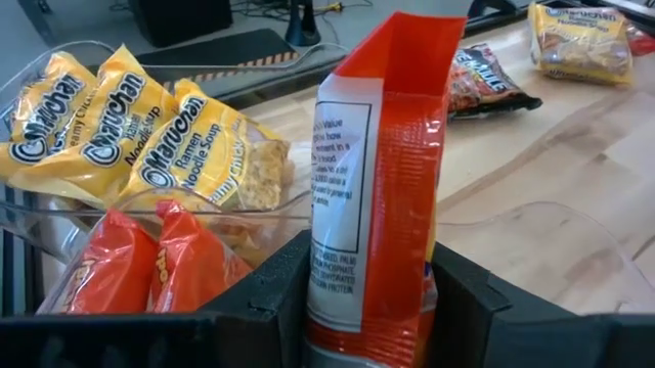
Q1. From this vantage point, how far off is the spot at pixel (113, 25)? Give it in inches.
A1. 96.7 inches.

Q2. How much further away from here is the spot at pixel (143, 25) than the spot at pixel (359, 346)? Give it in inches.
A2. 82.3 inches.

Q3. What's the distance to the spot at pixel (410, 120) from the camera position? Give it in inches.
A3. 2.8 inches.

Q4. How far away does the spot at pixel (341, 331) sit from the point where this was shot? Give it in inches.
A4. 2.9 inches.

